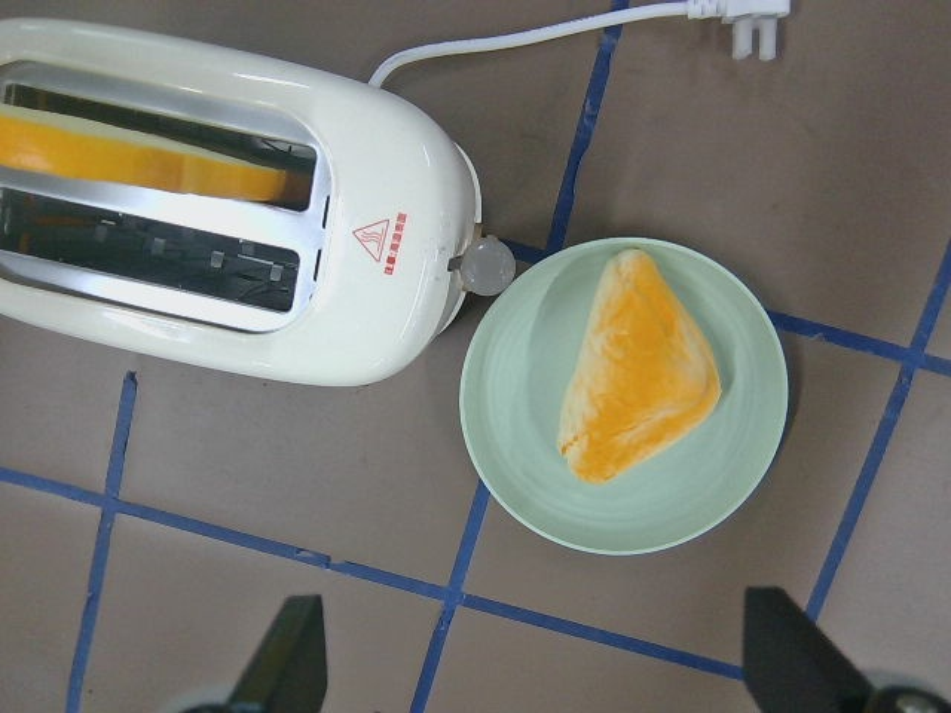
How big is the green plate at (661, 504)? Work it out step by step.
Actual size ≈ 20.0 cm
Edge pixels: (461, 395), (786, 395)
Apparent size = 786 - 461 = 325 px
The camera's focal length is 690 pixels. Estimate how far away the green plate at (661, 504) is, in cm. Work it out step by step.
Depth = focal length * actual size / apparent size = 690 * 20.0 / 325 = 42.5 cm
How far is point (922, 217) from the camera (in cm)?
41.6
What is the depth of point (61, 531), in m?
0.477
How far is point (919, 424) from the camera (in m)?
0.438
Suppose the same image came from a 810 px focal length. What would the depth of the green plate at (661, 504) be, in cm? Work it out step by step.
Depth = focal length * actual size / apparent size = 810 * 20.0 / 325 = 49.8 cm
